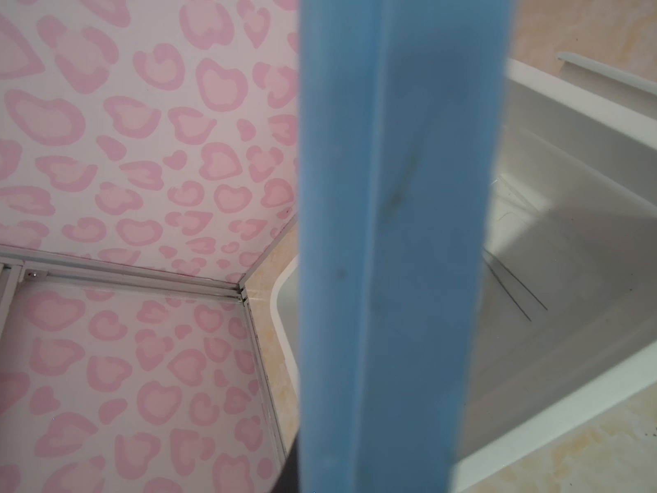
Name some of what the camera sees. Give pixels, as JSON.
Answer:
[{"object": "lid", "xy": [394, 256]}]

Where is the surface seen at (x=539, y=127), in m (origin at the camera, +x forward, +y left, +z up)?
(0.221, -0.175, 0.092)

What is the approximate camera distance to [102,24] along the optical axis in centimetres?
33.0

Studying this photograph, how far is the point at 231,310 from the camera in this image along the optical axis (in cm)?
72.5

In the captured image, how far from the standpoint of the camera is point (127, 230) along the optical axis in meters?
0.522

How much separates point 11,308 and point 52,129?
27.2 centimetres

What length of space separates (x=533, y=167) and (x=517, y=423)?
0.232 meters

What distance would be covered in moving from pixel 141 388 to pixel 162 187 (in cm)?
32.9

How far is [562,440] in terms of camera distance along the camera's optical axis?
26.7 centimetres

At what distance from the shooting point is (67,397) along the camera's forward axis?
423 millimetres

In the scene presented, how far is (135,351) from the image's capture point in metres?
0.522

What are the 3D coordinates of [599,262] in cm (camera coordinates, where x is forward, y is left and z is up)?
(27.0, -27.5, -1.5)

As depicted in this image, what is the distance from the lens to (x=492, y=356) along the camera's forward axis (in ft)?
1.034

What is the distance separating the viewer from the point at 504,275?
32.4cm

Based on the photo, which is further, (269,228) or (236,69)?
(269,228)

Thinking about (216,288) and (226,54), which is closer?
(226,54)

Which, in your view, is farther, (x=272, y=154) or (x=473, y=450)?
(x=272, y=154)

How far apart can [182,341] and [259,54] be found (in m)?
0.525
